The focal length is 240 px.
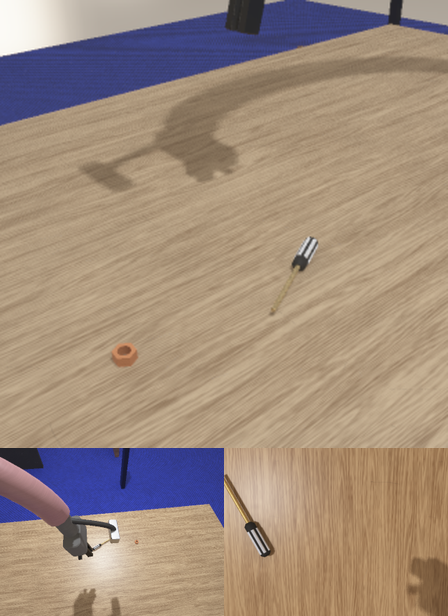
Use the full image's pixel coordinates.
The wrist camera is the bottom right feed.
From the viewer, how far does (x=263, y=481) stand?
0.972 feet

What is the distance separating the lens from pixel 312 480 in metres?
0.292

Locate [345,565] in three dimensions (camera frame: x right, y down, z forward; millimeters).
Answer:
(12, 43, 304)

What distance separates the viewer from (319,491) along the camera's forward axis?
0.293 metres

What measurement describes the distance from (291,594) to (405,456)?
0.221m

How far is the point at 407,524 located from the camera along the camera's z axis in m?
0.291

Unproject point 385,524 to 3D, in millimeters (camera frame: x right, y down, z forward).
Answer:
(61, -9, 293)

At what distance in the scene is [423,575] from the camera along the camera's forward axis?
0.981 ft

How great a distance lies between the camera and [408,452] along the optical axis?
280 millimetres

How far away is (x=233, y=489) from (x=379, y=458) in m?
0.178

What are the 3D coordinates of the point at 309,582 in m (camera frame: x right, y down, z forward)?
(-0.034, 0.064, 0.310)

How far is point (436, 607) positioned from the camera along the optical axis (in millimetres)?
303

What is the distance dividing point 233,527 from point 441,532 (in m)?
0.256

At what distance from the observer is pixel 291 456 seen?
0.952ft

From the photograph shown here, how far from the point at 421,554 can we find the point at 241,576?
8.96 inches

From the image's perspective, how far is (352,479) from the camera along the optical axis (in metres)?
0.289
